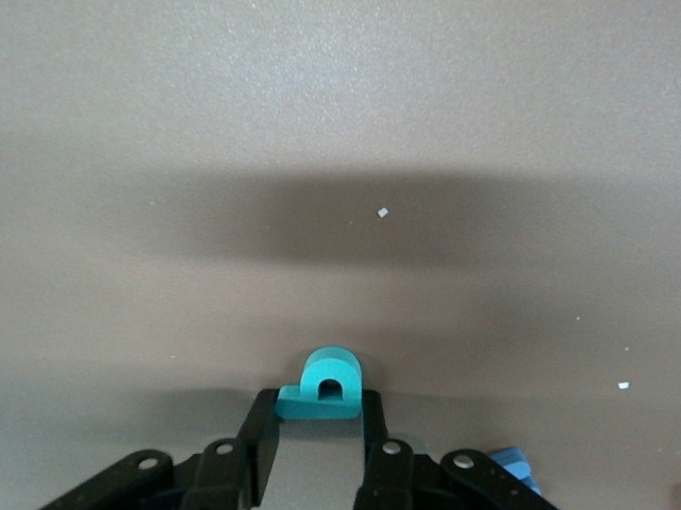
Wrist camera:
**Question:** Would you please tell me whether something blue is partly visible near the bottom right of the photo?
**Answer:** Yes, there is

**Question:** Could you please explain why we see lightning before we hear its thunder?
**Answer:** Light travels through air much faster than sound does, so the flash reaches us first.

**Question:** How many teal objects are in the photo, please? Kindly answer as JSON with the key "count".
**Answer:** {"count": 1}

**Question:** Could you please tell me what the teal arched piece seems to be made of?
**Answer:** Plastic, it seems

**Question:** Need depth of the spot at <321, 389> from the camera.
**Answer:** 6.0 in

